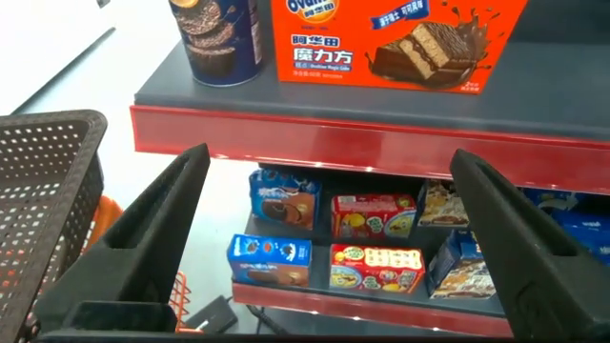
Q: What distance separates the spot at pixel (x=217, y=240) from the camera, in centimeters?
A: approximately 124.0 centimeters
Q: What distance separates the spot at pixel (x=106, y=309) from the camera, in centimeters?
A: approximately 6.3 centimeters
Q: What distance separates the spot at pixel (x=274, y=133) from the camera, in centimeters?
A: approximately 25.1 centimeters
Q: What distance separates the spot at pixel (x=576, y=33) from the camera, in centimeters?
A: approximately 32.7 centimeters
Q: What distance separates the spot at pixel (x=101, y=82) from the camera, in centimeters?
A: approximately 196.8 centimeters
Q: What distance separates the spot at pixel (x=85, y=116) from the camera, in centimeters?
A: approximately 32.9 centimeters
